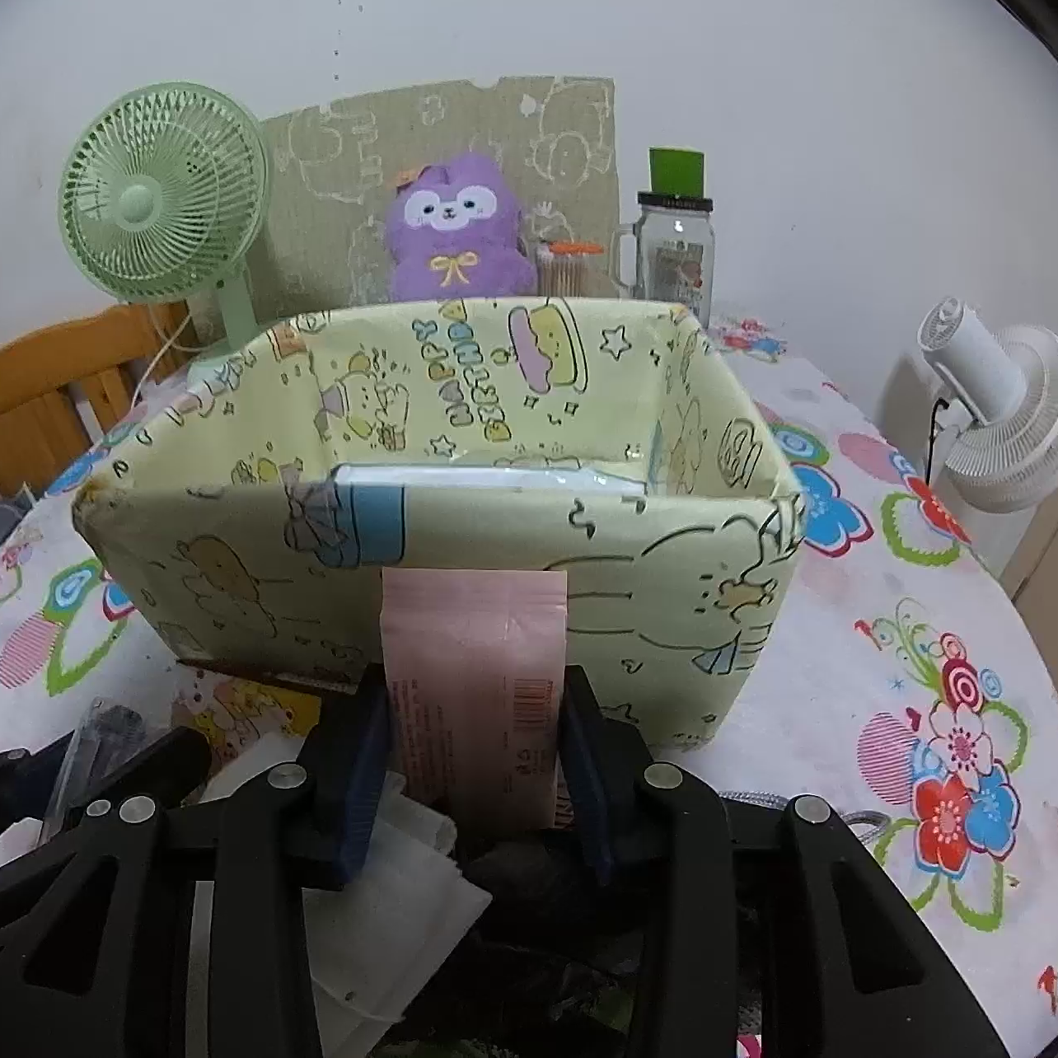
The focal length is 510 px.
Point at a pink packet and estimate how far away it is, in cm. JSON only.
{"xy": [470, 643], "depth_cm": 9.8}
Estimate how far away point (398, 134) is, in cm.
41.0
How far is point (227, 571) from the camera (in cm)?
11.4
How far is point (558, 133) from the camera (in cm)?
40.1
